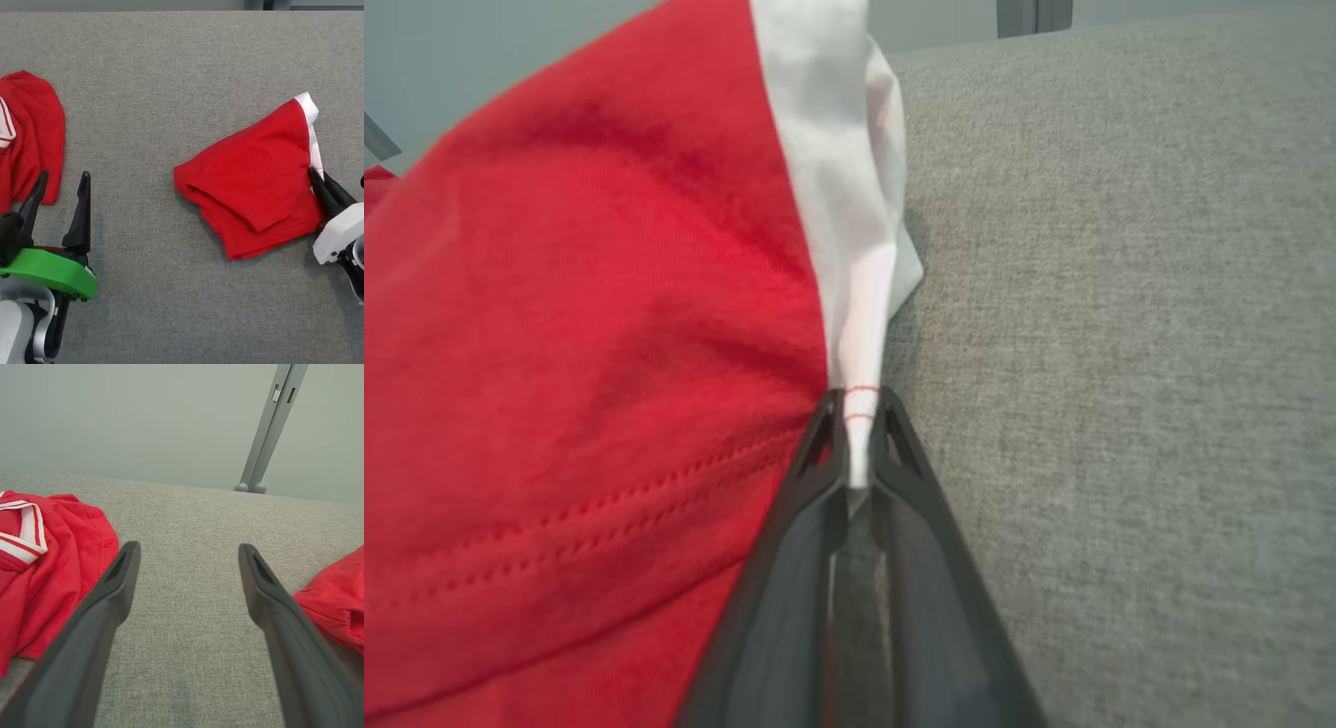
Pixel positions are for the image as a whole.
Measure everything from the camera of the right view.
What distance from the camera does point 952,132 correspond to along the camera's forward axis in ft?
0.53

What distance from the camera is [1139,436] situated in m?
0.09

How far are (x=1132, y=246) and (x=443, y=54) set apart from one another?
2.510ft

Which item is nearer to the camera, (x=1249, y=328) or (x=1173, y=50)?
(x=1249, y=328)

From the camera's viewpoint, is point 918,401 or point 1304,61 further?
point 1304,61

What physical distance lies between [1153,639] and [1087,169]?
113 mm

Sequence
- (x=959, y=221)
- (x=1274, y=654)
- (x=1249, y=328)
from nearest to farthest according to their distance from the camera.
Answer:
(x=1274, y=654) → (x=1249, y=328) → (x=959, y=221)

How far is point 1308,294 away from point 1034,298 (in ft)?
0.17

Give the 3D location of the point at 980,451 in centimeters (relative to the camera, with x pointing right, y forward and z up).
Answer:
(2.4, 9.4, -1.6)

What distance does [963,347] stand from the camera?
0.354ft

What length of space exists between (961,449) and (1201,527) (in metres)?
0.04

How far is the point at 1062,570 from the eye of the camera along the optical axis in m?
0.08

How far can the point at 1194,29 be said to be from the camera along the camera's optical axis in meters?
0.17

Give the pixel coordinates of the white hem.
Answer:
(852, 251)

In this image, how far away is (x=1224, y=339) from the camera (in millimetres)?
96

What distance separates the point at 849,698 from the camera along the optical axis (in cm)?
7.7

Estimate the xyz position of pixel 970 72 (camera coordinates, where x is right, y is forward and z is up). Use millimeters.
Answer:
(45, 187, 110)

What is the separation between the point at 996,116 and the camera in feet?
0.53
